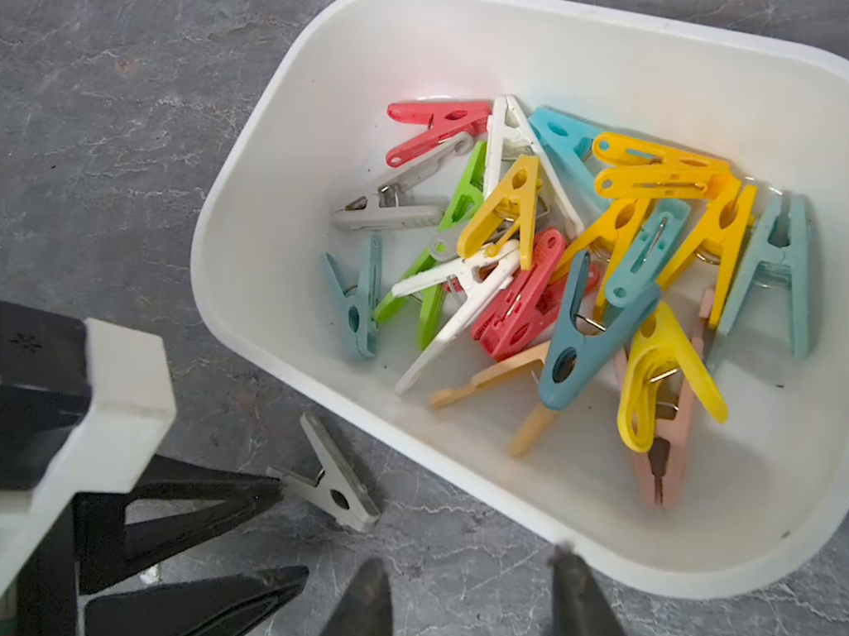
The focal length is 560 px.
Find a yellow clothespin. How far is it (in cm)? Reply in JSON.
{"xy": [659, 347], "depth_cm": 20.3}
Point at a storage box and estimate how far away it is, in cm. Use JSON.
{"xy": [754, 99], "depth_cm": 20.0}
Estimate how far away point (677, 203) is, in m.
0.23
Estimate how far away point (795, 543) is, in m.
0.14
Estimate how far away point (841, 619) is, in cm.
18.4
